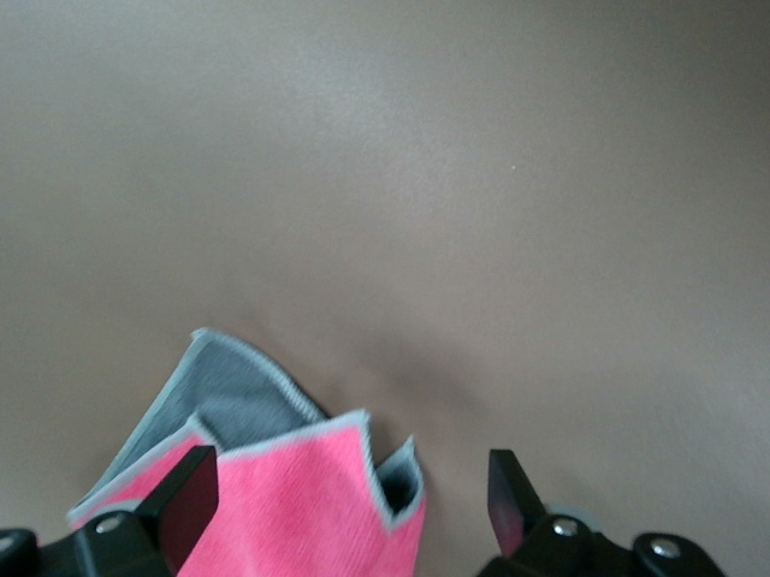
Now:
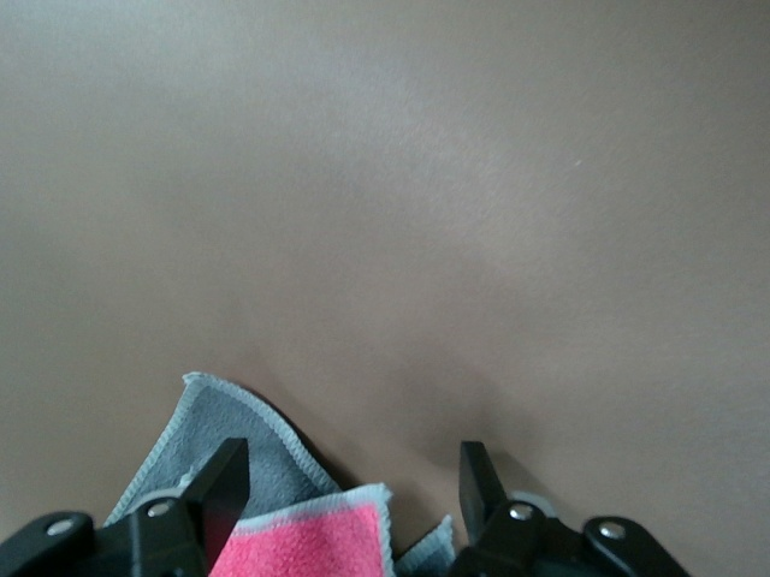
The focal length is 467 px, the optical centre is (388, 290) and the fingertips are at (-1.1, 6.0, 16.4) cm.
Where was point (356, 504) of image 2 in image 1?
[342, 427]
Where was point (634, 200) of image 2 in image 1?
[554, 198]
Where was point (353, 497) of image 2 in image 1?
[338, 423]
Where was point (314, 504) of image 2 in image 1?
[307, 430]
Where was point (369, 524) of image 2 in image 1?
[352, 443]
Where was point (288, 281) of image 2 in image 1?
[279, 255]
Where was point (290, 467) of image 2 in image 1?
[284, 404]
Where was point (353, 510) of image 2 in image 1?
[339, 431]
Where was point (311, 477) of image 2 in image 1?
[301, 412]
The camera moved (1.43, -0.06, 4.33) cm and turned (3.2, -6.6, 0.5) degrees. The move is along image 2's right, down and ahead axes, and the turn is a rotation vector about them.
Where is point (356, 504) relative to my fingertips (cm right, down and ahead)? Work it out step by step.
In image 1: (342, 427)
Lens distortion: small
Corrected for the turn = (342, 427) rotated by (-3.2, 6.6, -0.5) degrees = (397, 455)
Disparity in y = 455 - 504 = -49 px
Pixels from centre = 455 - 290 = 165 px
Depth = (focal length * move down - pixels from centre * move ahead) / disparity = (467 * (-0.06) - 165 * 4.33) / (-49) = (-28.02 - 714.45) / (-49) = -742.47 / (-49) = 15.2 cm
Right of the camera = (x - centre x) * depth / focal length = (356 - 388) * 15.2 / 467 = -1.0 cm
Down from the camera = (y - centre y) * depth / focal length = (504 - 290) * 15.2 / 467 = 7.0 cm
From the fingertips = (right, down, depth) - fingertips = (-1.0, 7.0, 15.2) - (-1.1, 6.0, 16.4) = (0.1, 1.0, -1.2) cm
Between the fingers? yes
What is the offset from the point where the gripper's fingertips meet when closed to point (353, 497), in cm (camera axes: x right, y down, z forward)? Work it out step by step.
In image 1: (338, 423)
Lens distortion: small
Corrected for the turn = (338, 423) rotated by (-3.2, 6.6, -0.5) degrees = (393, 451)
Disparity in y = 451 - 497 = -46 px
Pixels from centre = 451 - 290 = 161 px
Depth = (focal length * move down - pixels from centre * move ahead) / disparity = (467 * (-0.06) - 161 * 4.33) / (-46) = (-28.02 - 697.13) / (-46) = -725.15 / (-46) = 15.8 cm
Right of the camera = (x - centre x) * depth / focal length = (353 - 388) * 15.8 / 467 = -1.2 cm
Down from the camera = (y - centre y) * depth / focal length = (497 - 290) * 15.8 / 467 = 7.0 cm
From the fingertips = (right, down, depth) - fingertips = (-1.2, 7.0, 15.8) - (-1.1, 6.0, 16.4) = (-0.1, 1.0, -0.6) cm
Between the fingers? yes
